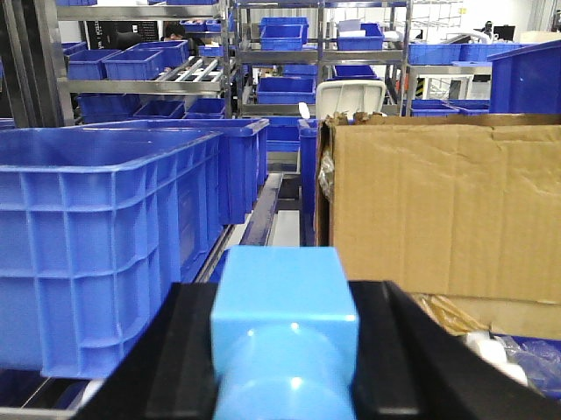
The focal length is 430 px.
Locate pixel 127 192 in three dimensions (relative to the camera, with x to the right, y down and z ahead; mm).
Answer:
(-110, -3, 314)

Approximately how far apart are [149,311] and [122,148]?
0.41 metres

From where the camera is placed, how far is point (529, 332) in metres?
0.39

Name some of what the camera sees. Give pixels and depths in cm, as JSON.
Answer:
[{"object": "light blue block", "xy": [285, 298], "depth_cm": 8.8}, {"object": "blue bin", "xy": [97, 227], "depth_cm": 30.2}, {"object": "cardboard box", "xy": [447, 201], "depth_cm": 37.9}]

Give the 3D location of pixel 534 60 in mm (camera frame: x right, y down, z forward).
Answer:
(494, -265, 856)

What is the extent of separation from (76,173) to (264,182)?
0.69 m

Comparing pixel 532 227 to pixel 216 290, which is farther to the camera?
pixel 532 227

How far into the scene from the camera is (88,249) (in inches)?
12.03

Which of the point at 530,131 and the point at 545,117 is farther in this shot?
the point at 545,117

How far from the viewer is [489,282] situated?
0.39 metres

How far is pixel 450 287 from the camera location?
0.39m

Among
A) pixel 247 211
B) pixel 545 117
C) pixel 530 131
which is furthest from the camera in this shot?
pixel 247 211

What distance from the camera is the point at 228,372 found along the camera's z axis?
79 millimetres

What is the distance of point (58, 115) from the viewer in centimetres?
93.9

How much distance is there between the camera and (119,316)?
327mm

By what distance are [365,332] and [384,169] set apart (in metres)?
0.30

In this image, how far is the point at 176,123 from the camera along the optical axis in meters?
0.87

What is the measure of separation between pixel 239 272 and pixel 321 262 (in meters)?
0.02
